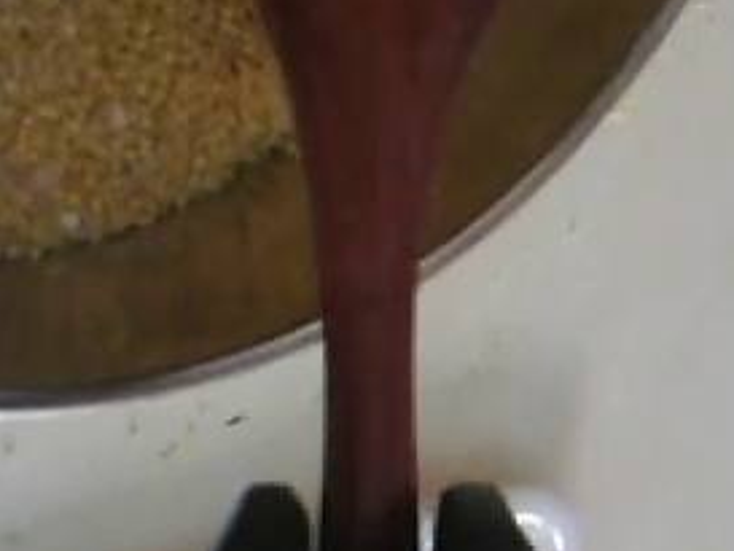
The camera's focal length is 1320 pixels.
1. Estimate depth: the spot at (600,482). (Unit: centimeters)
About 32.1cm
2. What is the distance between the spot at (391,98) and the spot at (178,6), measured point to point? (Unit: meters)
About 0.050m
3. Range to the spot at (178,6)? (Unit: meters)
About 0.150m
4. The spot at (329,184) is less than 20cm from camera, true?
Yes
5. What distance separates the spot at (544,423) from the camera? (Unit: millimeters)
About 297mm
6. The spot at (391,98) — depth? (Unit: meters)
About 0.108m
